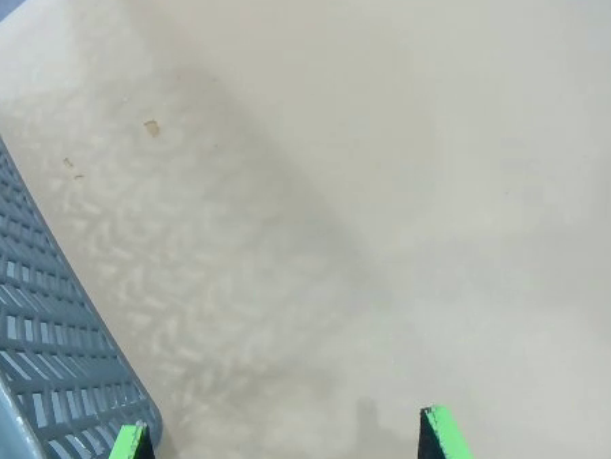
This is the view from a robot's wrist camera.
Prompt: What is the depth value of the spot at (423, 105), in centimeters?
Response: It's roughly 27.1 cm from the lens.

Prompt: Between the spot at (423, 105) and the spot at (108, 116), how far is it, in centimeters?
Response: Straight line: 19.1 cm.

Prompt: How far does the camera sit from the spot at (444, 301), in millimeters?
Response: Somewhere near 244 mm.

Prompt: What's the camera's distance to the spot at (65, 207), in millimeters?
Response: Approximately 275 mm.

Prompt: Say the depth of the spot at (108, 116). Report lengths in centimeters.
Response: Its depth is about 28.8 cm.

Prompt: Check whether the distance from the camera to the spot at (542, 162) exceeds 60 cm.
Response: Nope.

